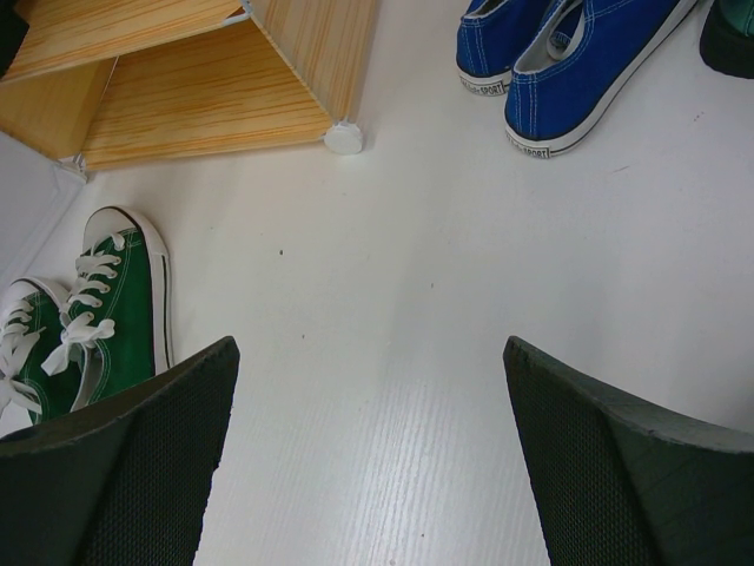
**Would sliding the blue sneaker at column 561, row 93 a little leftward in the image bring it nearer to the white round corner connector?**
yes

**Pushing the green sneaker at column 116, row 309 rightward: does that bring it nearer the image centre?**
yes

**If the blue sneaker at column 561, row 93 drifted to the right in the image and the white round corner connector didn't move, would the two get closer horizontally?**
no

